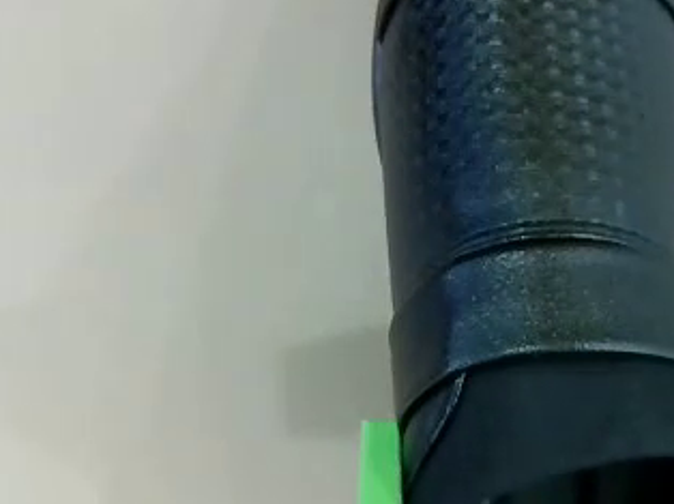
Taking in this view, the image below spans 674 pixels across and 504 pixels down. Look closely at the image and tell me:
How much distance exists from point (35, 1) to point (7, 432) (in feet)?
0.490

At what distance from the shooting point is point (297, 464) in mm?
246

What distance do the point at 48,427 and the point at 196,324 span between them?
71 mm

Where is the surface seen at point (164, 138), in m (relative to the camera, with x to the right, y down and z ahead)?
(-0.053, -0.035, 0.234)

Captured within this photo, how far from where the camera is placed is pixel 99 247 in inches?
9.57

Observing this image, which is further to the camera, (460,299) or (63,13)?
(63,13)

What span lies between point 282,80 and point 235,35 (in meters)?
0.020

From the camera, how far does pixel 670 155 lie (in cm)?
15.3

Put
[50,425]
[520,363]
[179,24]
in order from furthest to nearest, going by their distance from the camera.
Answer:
[50,425]
[179,24]
[520,363]

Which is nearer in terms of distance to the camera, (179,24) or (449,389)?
(449,389)

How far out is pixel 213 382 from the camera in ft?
0.803

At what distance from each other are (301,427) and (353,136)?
0.092 metres

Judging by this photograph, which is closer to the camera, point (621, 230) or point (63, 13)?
point (621, 230)

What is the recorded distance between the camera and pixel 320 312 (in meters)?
0.236

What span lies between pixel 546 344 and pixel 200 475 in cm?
15.8

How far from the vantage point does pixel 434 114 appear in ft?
0.530

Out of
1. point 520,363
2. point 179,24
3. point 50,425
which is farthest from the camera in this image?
point 50,425

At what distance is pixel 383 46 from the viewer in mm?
184

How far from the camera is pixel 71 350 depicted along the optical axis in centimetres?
25.1

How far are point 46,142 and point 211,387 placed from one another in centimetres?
9.5

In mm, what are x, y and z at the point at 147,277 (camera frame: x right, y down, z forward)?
(-60, 8, 242)

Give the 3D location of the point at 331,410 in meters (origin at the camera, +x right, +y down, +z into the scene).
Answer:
(-0.002, 0.050, 0.241)

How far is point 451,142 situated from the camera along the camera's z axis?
0.157 metres
